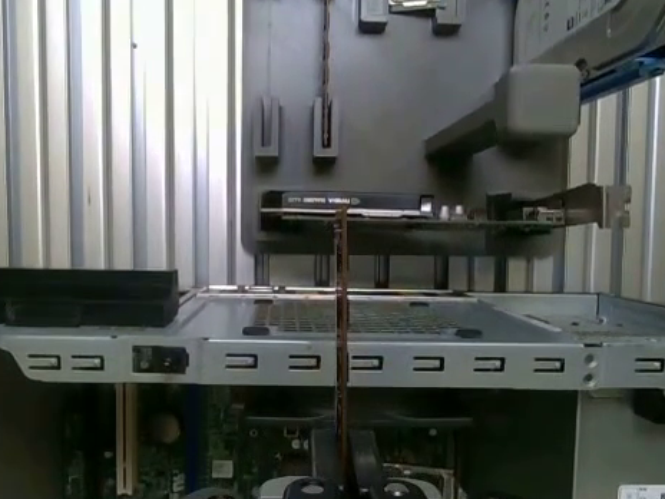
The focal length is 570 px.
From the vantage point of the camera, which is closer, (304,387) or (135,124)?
(304,387)

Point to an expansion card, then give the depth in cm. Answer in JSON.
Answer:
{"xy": [387, 204], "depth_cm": 29.3}

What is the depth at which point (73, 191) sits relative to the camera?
1.148 ft

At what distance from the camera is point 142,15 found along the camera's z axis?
0.352 metres

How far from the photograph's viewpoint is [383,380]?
20.0cm

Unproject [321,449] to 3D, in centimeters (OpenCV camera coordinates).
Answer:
(-0.3, 5.2, 14.6)

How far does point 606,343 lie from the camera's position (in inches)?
8.18

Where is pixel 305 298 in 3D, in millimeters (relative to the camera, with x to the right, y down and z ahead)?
(-15, 28, 316)

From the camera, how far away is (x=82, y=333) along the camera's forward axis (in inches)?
7.71

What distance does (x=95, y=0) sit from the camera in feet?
1.145

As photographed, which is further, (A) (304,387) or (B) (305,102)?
(B) (305,102)

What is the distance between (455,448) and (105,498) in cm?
22.6

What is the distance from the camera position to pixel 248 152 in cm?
35.6

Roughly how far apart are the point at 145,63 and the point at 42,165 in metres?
0.091

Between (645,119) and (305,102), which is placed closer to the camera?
(305,102)

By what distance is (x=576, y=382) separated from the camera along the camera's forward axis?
0.679 ft

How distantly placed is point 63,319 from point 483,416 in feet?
0.763

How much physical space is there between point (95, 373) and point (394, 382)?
10.5 centimetres
